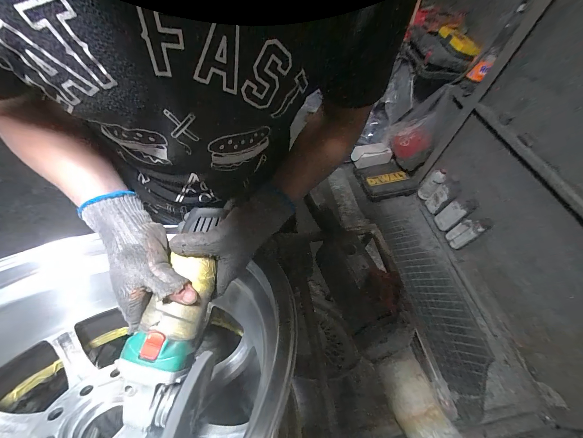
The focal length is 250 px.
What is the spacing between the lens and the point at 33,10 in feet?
0.544

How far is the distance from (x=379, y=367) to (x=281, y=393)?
0.810ft

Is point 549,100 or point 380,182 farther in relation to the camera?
point 380,182

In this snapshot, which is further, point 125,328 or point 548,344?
point 548,344

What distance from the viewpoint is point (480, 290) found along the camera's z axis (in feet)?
4.029

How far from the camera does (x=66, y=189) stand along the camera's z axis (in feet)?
1.021

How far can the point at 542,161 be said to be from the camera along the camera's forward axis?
2.837ft

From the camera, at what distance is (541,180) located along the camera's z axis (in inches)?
35.75

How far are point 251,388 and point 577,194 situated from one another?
1.136 metres

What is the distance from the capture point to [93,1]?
16.8 cm

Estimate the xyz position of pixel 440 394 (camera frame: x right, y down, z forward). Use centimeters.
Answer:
(23.0, 27.0, 39.3)

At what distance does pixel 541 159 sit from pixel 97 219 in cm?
122.6

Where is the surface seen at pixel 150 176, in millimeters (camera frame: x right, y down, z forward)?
(-190, -57, 343)

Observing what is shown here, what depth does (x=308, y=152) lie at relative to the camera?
38.9cm

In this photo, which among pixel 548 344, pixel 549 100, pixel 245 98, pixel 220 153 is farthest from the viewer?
pixel 548 344

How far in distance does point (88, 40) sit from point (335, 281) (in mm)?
428

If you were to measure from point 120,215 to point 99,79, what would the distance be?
0.509ft

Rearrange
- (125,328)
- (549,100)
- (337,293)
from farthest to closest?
(549,100)
(125,328)
(337,293)

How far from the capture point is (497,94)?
99.0 cm

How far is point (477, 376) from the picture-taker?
3.409 feet

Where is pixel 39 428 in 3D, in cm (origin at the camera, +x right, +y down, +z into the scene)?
(-29.8, 24.7, 30.1)

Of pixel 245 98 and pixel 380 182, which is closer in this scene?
pixel 245 98

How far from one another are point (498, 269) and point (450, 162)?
1.757ft
